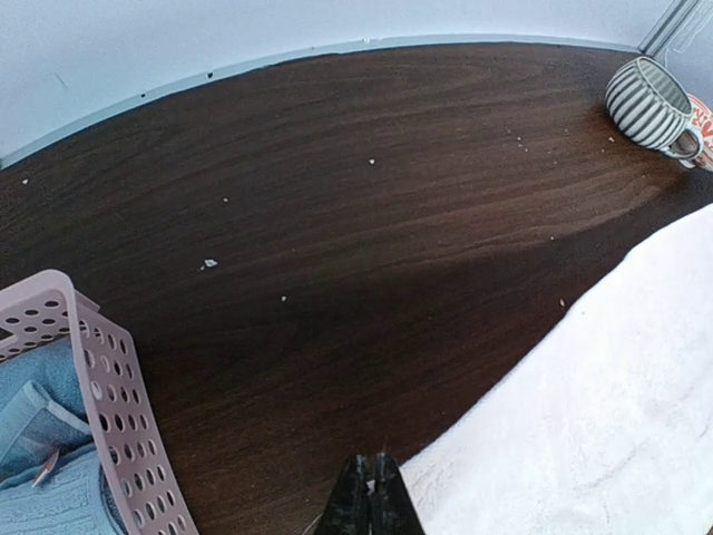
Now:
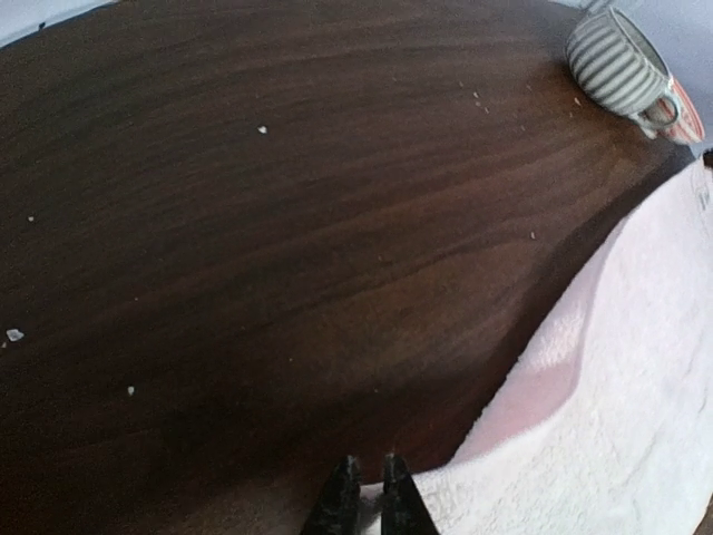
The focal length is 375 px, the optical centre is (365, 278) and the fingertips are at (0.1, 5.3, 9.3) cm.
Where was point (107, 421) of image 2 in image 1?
[266, 314]
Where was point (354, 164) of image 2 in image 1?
[428, 185]
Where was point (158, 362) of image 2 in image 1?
[302, 285]
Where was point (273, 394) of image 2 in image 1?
[368, 308]
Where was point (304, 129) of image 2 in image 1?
[397, 162]
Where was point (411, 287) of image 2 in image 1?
[459, 259]
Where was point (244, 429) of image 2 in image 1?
[347, 327]
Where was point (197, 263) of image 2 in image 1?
[330, 234]
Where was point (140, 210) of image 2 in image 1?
[297, 202]
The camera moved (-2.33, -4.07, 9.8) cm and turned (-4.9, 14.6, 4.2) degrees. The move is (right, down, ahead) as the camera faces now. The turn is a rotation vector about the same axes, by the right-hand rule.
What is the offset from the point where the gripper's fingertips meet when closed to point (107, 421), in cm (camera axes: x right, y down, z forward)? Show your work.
Same point in image 1: (266, 314)
Lens distortion: too large to triangulate
Depth ≈ 10.5 cm
Right of the camera ≈ -9.2 cm
Down from the camera ≈ 5.1 cm
Offset = (right, down, depth) - fingertips = (-9.2, 5.1, 10.5) - (0.1, 5.3, 9.3) = (-9.3, -0.2, 1.2) cm
Is that point where the fingertips would close? no
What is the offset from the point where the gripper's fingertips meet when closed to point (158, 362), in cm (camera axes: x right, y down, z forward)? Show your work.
Same point in image 1: (302, 285)
Lens distortion: too large to triangulate
Depth ≈ 11.9 cm
Right of the camera ≈ -7.5 cm
Down from the camera ≈ 3.0 cm
Offset = (right, down, depth) - fingertips = (-7.5, 3.0, 11.9) - (0.1, 5.3, 9.3) = (-7.6, -2.3, 2.6) cm
Is that point where the fingertips would close? no
